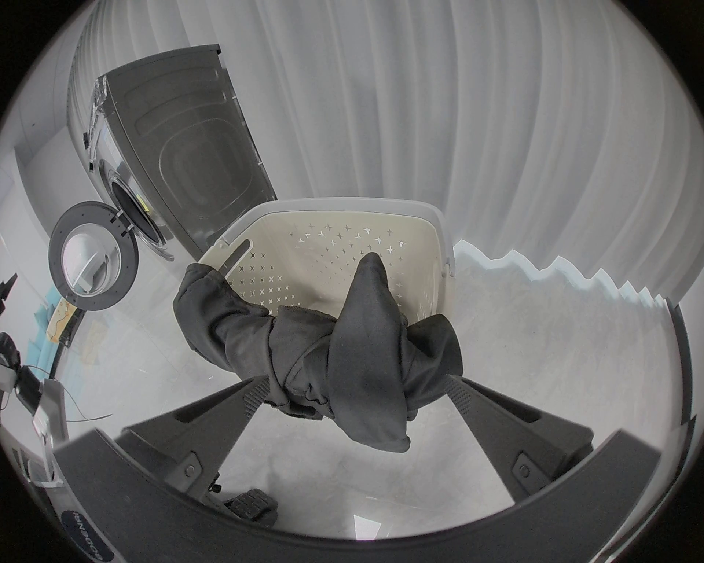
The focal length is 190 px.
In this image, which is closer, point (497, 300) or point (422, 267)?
point (422, 267)

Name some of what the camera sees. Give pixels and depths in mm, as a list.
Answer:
- dark clothes [355,360]: 124 mm

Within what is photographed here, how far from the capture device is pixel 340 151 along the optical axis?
0.546 metres

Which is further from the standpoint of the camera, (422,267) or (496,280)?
(496,280)

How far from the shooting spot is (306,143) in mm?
498

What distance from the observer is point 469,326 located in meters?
0.494

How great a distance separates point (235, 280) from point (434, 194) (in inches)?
22.45

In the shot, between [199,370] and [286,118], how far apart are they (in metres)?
0.944

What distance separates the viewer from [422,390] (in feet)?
0.392

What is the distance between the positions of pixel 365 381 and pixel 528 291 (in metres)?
0.723

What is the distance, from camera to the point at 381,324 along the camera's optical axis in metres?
0.126

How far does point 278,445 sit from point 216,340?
376 millimetres

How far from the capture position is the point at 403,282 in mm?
412

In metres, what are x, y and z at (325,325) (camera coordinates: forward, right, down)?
(0.196, -0.029, 0.046)

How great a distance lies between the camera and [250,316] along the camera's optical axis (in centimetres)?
22.5

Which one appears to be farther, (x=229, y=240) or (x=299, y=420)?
(x=299, y=420)

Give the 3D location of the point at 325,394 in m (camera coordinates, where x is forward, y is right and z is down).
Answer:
(0.142, -0.023, 0.093)

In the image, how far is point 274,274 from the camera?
1.493 feet
